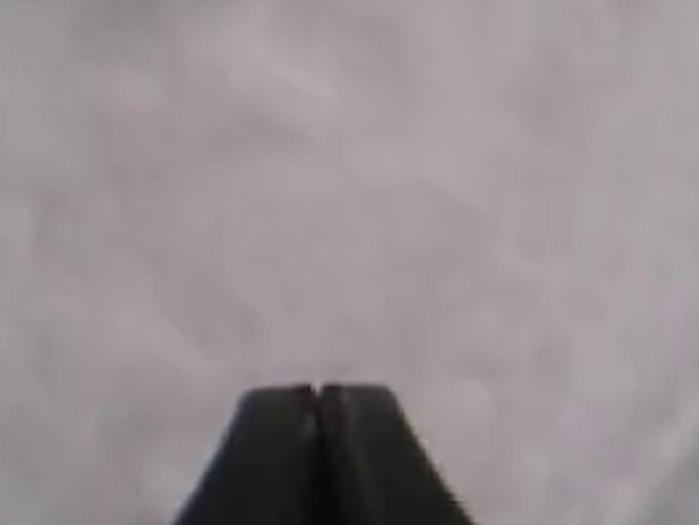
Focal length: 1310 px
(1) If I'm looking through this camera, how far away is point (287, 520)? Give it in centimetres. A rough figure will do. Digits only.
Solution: 9
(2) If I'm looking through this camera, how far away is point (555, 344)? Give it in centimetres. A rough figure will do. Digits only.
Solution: 21
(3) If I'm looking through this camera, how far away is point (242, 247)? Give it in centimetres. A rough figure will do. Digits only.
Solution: 20
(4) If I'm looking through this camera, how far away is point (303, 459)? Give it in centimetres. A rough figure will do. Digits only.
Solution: 10
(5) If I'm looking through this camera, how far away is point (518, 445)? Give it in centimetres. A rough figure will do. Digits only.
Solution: 21
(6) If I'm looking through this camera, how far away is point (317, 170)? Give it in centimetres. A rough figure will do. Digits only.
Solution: 19
